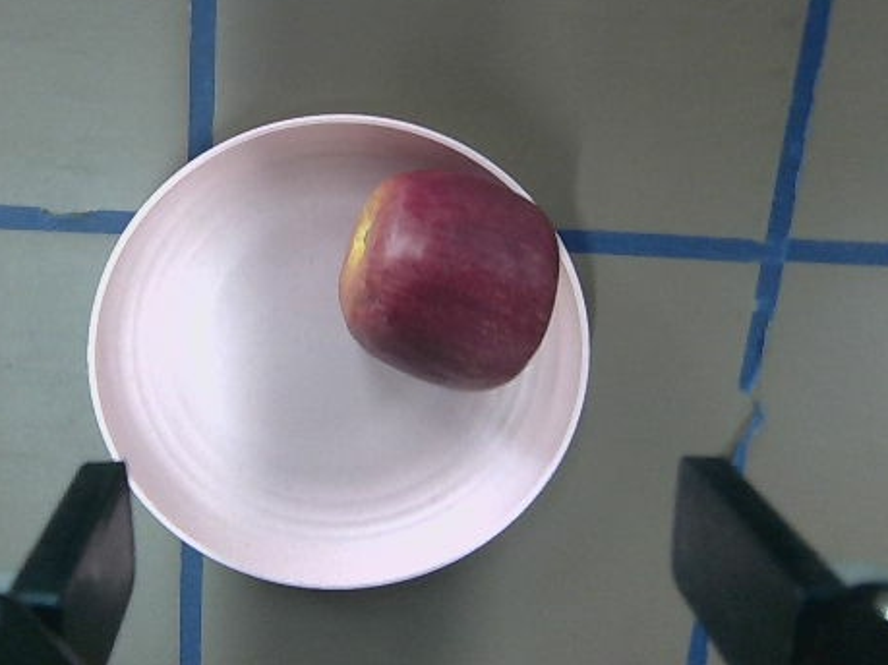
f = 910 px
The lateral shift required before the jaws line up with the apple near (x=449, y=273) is 2 cm right.
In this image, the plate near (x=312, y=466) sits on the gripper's left.
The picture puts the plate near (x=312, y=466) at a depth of 39 cm.
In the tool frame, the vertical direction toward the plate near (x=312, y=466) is down.
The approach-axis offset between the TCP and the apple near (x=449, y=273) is 14 cm.
